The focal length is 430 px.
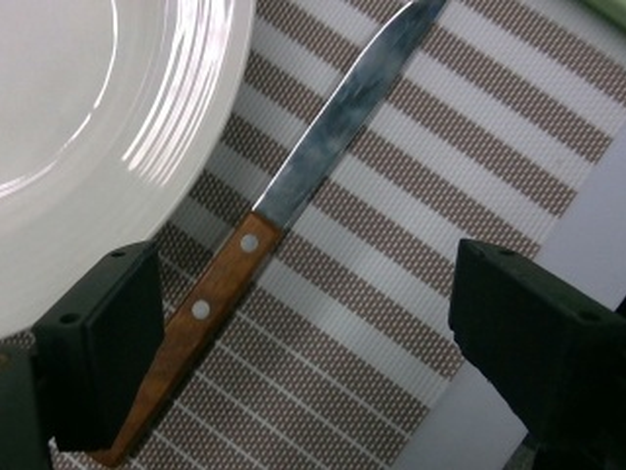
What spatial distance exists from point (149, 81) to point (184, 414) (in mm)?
116

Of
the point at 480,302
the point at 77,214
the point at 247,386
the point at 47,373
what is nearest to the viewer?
the point at 47,373

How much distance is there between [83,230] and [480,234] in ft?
0.439

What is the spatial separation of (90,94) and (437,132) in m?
0.126

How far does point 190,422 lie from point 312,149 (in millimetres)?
105

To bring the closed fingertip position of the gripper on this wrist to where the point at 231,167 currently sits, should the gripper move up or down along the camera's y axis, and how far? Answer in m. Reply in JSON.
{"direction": "up", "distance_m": 0.032}

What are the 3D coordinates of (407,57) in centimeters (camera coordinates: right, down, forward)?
(3.3, -6.3, 15.5)

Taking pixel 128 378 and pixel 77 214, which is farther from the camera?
pixel 77 214

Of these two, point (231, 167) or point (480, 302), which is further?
point (231, 167)

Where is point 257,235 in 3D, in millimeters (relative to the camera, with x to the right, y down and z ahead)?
(-19, 0, 142)

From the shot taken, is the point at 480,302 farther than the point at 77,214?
No

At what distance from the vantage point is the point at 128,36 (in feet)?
0.485

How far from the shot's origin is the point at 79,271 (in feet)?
0.385

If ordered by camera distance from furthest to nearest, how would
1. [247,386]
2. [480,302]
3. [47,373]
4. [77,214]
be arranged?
[247,386] > [77,214] > [480,302] > [47,373]

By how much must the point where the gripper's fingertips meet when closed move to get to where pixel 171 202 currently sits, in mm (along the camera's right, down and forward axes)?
(-40, -17, 6)

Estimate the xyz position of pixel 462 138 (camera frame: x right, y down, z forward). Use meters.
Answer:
(0.053, -0.034, 0.156)

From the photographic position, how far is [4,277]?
122 millimetres

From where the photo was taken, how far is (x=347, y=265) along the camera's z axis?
15.4 centimetres

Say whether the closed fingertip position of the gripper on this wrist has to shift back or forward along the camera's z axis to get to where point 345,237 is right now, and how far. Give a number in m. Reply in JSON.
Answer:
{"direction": "forward", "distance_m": 0.041}

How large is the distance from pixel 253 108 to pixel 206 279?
2.55 inches

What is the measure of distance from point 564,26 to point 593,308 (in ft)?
0.429

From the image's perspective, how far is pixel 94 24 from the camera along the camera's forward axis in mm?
150

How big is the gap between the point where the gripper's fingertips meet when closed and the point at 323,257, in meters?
0.040

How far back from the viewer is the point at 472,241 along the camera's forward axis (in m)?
0.097

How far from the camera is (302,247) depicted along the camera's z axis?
0.154 meters

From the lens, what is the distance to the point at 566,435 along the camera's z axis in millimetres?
72

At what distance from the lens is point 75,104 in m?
0.149
